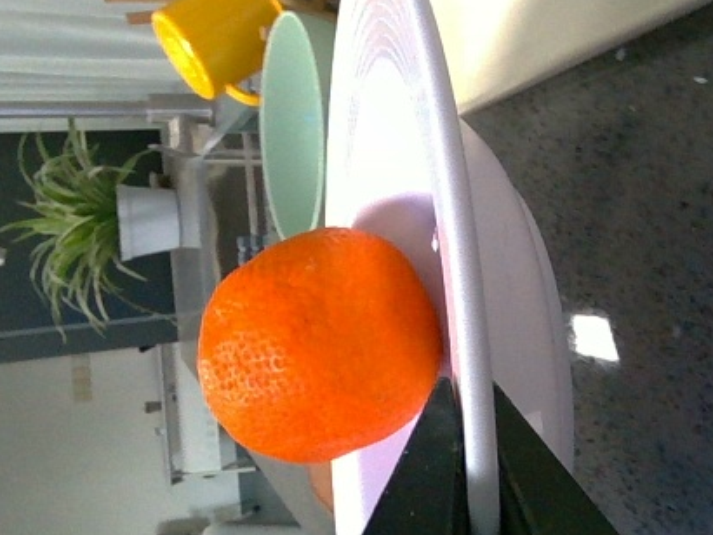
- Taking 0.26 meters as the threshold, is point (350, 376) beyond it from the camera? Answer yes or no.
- No
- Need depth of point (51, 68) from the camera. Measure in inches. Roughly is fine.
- 48 inches
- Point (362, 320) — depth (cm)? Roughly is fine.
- 15 centimeters
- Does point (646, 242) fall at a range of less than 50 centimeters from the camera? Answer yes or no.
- Yes
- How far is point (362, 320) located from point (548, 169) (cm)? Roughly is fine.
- 13 centimeters
